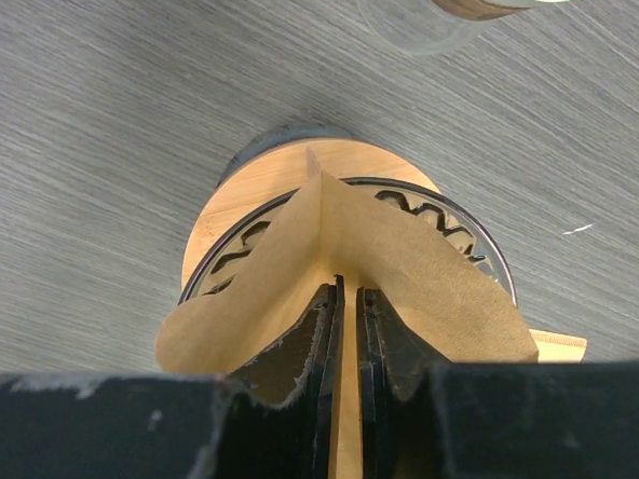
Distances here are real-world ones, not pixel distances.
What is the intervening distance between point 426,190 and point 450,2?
10.1 centimetres

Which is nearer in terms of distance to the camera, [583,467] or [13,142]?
[583,467]

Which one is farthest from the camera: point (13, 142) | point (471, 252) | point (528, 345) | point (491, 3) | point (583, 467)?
point (13, 142)

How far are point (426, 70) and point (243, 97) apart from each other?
0.367 ft

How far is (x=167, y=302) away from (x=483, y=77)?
0.24 m

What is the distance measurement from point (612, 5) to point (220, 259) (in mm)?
305

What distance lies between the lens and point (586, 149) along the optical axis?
12.18 inches

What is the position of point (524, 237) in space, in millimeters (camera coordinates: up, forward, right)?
(1, 323, 147)

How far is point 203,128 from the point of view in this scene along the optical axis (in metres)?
0.28

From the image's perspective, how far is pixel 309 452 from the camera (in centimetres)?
6.7

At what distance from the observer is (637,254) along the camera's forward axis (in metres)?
0.34

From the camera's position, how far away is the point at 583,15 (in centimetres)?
28.2

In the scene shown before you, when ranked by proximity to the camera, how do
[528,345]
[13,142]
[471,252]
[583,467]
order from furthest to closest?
[13,142] → [471,252] → [528,345] → [583,467]

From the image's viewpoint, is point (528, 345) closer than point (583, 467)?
No

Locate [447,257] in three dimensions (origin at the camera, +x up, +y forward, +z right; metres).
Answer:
(-0.005, 0.124, 0.035)

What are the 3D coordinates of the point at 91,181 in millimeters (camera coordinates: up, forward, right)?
(33, 277, -129)

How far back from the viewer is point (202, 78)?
0.27 metres

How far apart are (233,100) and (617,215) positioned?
28.4cm

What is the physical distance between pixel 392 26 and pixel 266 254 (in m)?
0.20

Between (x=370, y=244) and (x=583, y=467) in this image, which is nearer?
(x=583, y=467)

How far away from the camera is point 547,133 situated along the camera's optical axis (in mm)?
303

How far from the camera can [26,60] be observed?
25.5 centimetres

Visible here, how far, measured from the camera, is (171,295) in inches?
11.93
